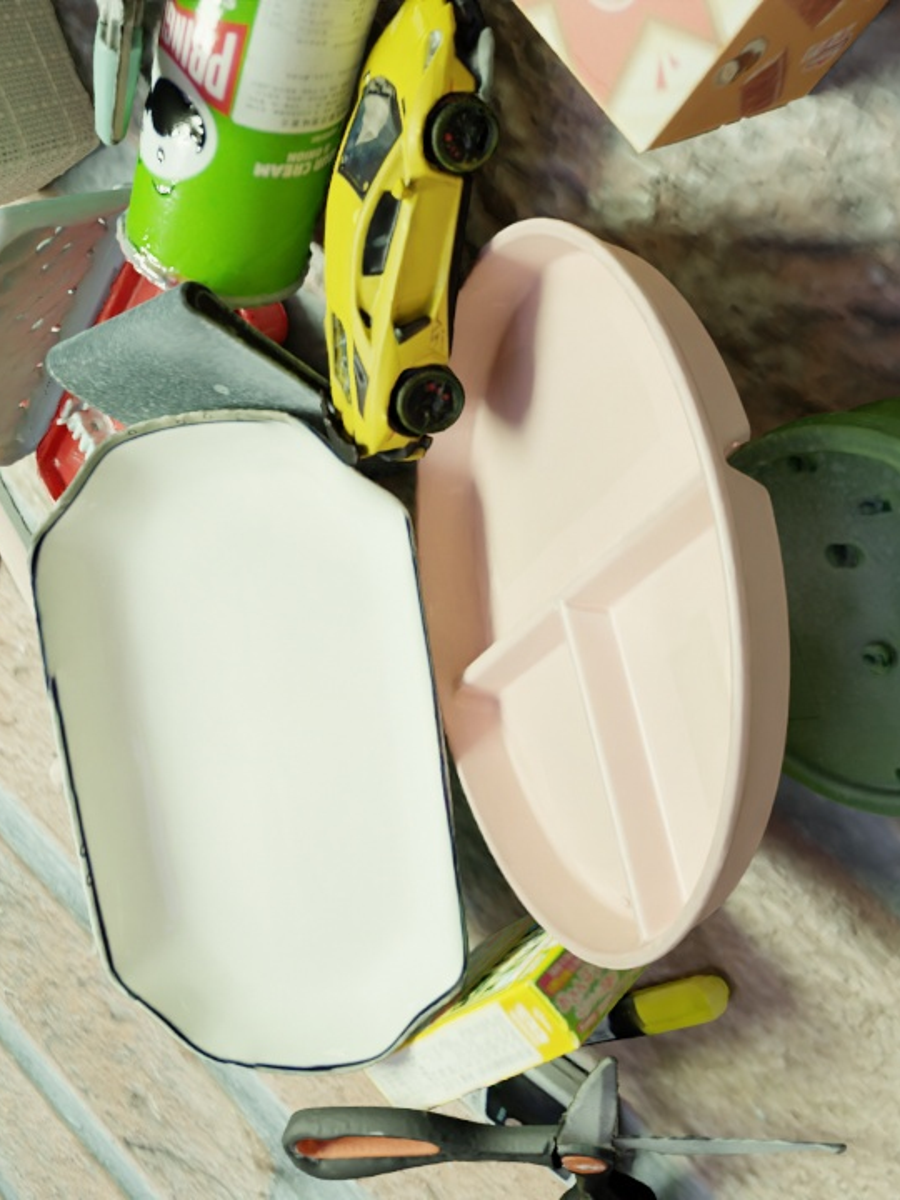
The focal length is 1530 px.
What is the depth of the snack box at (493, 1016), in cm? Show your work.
Edge pixels: (367, 1074), (637, 971)
Actual size ≈ 11.4 cm
Apparent size = √((637 − 367)² + (1074 − 971)²) = 289 px
Depth = focal length × actual size ÷ apparent size = 1530 × 11.4 ÷ 289 = 60.4 cm
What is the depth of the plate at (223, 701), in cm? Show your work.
Edge pixels: (206, 411), (307, 1070)
Actual size ≈ 26.2 cm
Apparent size = √((307 − 206)² + (1070 − 411)²) = 667 px
Depth = focal length × actual size ÷ apparent size = 1530 × 26.2 ÷ 667 = 60.1 cm
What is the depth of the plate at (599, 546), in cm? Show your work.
Edge pixels: (542, 220), (656, 962)
Actual size ≈ 23.5 cm
Apparent size = √((656 − 542)² + (962 − 220)²) = 751 px
Depth = focal length × actual size ÷ apparent size = 1530 × 23.5 ÷ 751 = 47.9 cm
